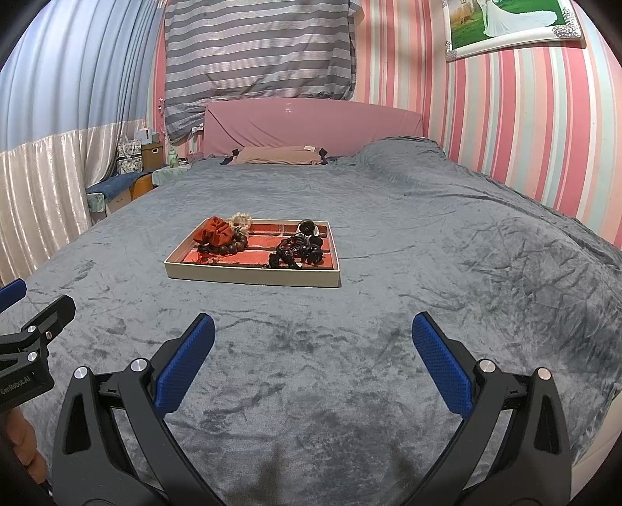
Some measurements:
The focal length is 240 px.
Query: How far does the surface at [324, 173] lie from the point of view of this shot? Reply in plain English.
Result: It's 1.35 meters away.
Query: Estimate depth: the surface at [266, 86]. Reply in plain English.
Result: 1.75 meters from the camera.
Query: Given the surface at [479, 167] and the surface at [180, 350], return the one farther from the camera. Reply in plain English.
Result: The surface at [479, 167] is deeper.
